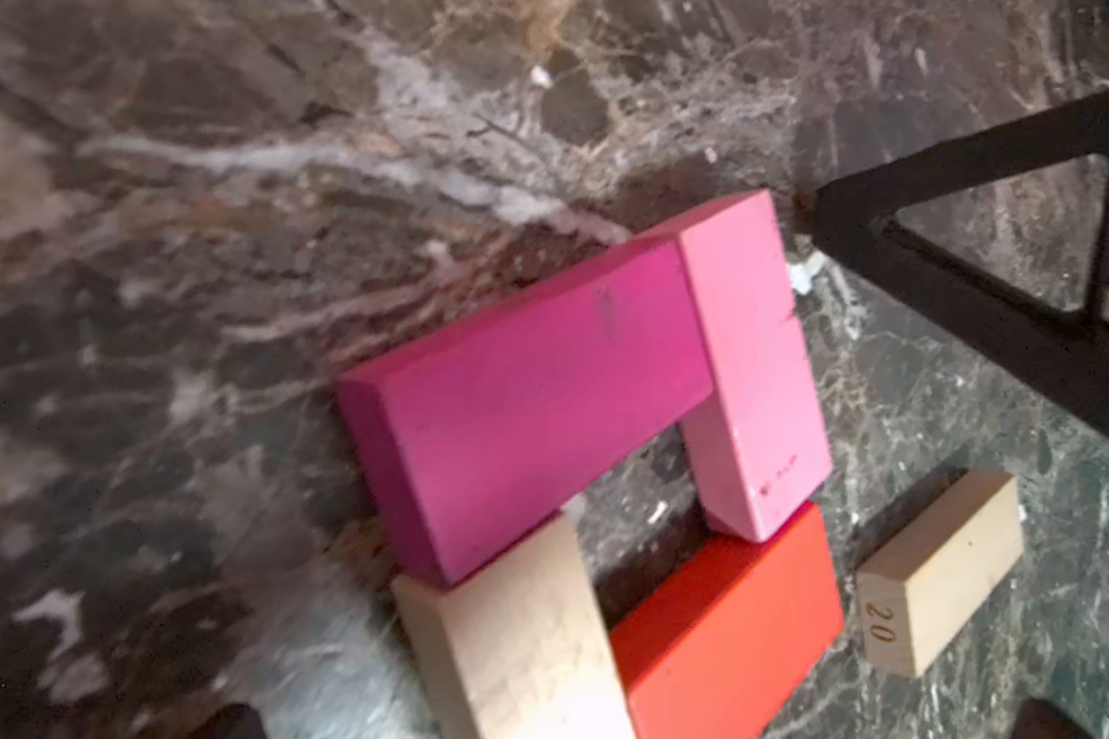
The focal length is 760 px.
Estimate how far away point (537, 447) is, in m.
0.113
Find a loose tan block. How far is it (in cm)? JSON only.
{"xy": [940, 568], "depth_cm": 20.2}
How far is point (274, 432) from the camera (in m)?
0.102
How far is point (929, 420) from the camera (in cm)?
23.3
